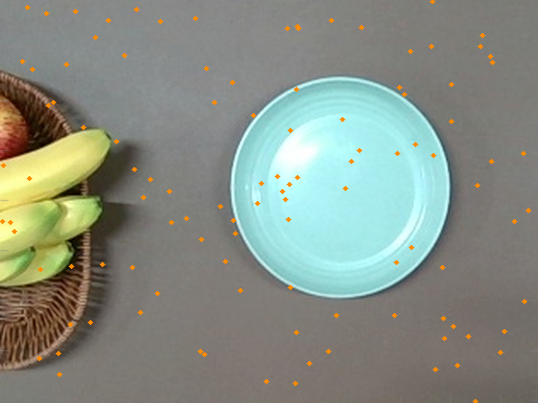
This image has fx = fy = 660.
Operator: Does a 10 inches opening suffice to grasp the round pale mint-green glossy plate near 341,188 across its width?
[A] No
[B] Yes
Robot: [B] Yes
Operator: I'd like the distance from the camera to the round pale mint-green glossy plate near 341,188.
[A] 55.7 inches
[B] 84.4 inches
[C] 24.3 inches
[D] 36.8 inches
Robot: [C] 24.3 inches
